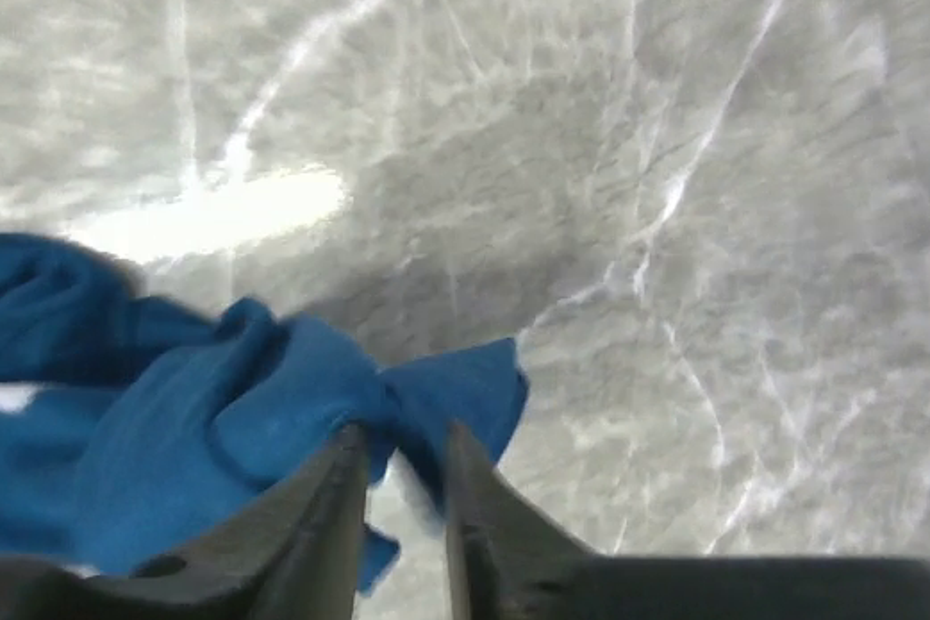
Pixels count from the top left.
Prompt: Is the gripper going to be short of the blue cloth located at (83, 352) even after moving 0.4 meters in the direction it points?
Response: Nope.

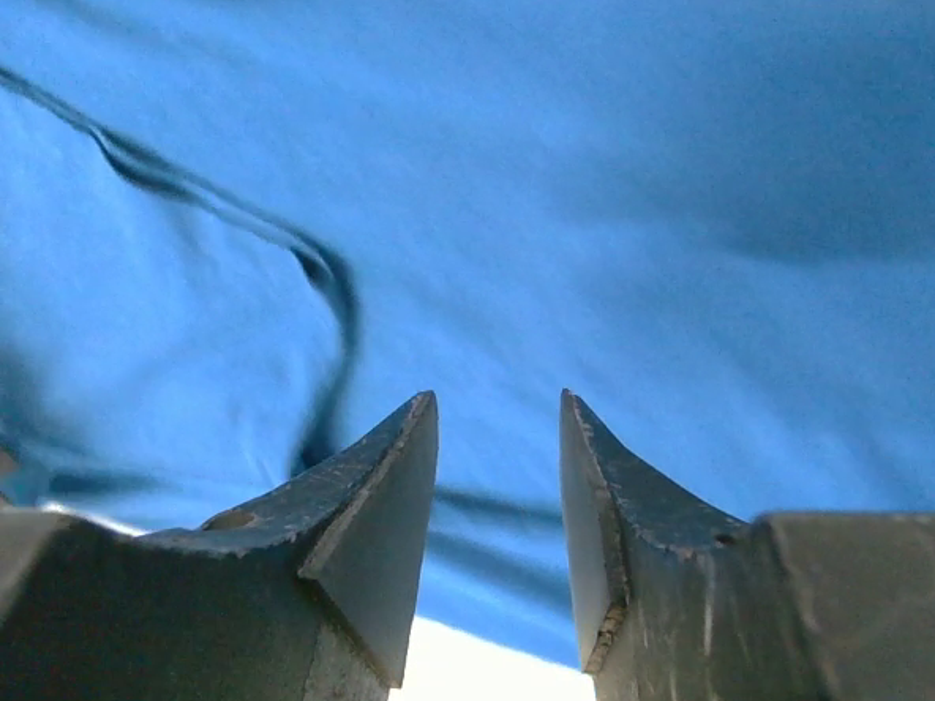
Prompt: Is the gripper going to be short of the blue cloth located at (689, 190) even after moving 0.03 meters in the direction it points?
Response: Yep.

